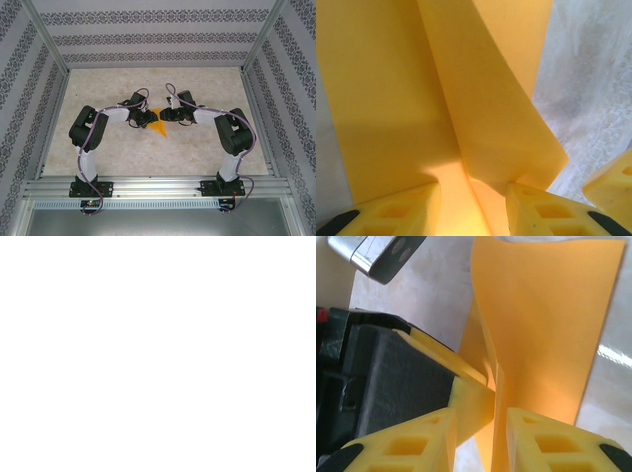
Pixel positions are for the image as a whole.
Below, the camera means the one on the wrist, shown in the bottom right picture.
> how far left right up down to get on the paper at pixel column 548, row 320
Right by 0.038 m, up by 0.017 m
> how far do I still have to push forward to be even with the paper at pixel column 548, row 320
About 0.056 m
